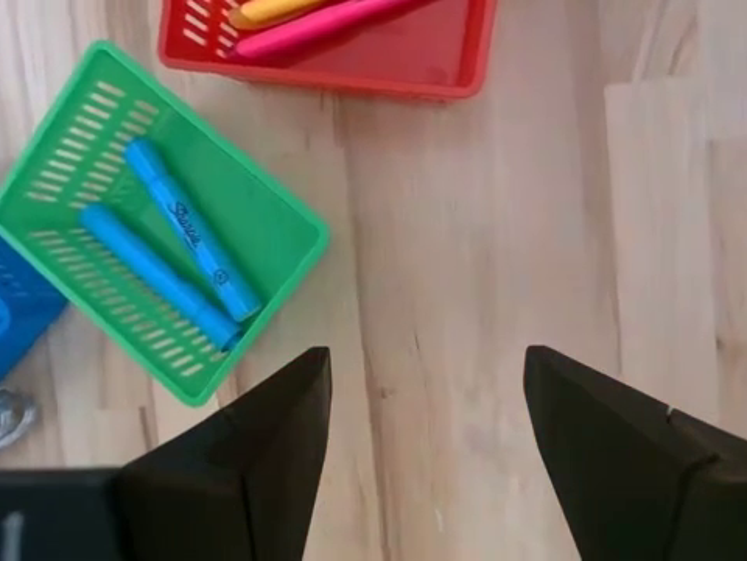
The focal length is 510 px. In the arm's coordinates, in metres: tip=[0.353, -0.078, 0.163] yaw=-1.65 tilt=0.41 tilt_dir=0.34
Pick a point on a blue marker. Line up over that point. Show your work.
Blue marker: at (238, 301)
Going straight down, the gripper lands at: (461, 327)
Error right in the image ≈ -0.119 m
Error up in the image ≈ 0.014 m
Image right, in the arm's axes = (cos(yaw), sin(yaw)) = (cos(-1.65), sin(-1.65)) = (-0.079, -0.997)
Image up, in the arm's axes = (-sin(yaw), cos(yaw)) = (0.997, -0.079)
Move = error right · image right + error up · image up = -0.119 · (-0.079, -0.997) + 0.014 · (0.997, -0.079) = (0.023, 0.118) m
Goal = tip + move = (0.353, -0.078) + (0.023, 0.118) = (0.376, 0.040) m
Length of the move = √(0.023² + 0.118²) = 0.120 m
Lined up before the move (within 0.02 m)? 0.120 ≥ 0.02, so no
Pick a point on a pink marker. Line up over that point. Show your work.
Pink marker: at (274, 44)
Going straight down, the gripper lands at: (461, 327)
Error right in the image ≈ -0.096 m
Error up in the image ≈ 0.150 m
Image right, in the arm's axes = (cos(yaw), sin(yaw)) = (cos(-1.65), sin(-1.65)) = (-0.079, -0.997)
Image up, in the arm's axes = (-sin(yaw), cos(yaw)) = (0.997, -0.079)
Move = error right · image right + error up · image up = -0.096 · (-0.079, -0.997) + 0.150 · (0.997, -0.079) = (0.157, 0.084) m
Goal = tip + move = (0.353, -0.078) + (0.157, 0.084) = (0.510, 0.006) m
Length of the move = √(0.157² + 0.084²) = 0.178 m
Lined up before the move (within 0.02 m)? 0.178 ≥ 0.02, so no
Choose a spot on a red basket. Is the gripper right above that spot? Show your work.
Red basket: at (411, 55)
Going straight down, the gripper lands at: (461, 327)
Error right in the image ≈ -0.025 m
Error up in the image ≈ 0.146 m
Image right, in the arm's axes = (cos(yaw), sin(yaw)) = (cos(-1.65), sin(-1.65)) = (-0.079, -0.997)
Image up, in the arm's axes = (-sin(yaw), cos(yaw)) = (0.997, -0.079)
Move = error right · image right + error up · image up = -0.025 · (-0.079, -0.997) + 0.146 · (0.997, -0.079) = (0.148, 0.013) m
Goal = tip + move = (0.353, -0.078) + (0.148, 0.013) = (0.501, -0.065) m
Length of the move = √(0.148² + 0.013²) = 0.149 m
Lined up (within 0.02 m)? 0.149 ≥ 0.02, so no
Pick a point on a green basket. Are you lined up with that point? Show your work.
Green basket: at (114, 106)
Going straight down, the gripper lands at: (461, 327)
Error right in the image ≈ -0.180 m
Error up in the image ≈ 0.118 m
Image right, in the arm's axes = (cos(yaw), sin(yaw)) = (cos(-1.65), sin(-1.65)) = (-0.079, -0.997)
Image up, in the arm's axes = (-sin(yaw), cos(yaw)) = (0.997, -0.079)
Move = error right · image right + error up · image up = -0.180 · (-0.079, -0.997) + 0.118 · (0.997, -0.079) = (0.132, 0.170) m
Goal = tip + move = (0.353, -0.078) + (0.132, 0.170) = (0.485, 0.092) m
Length of the move = √(0.132² + 0.170²) = 0.215 m
Lined up (within 0.02 m)? 0.215 ≥ 0.02, so no
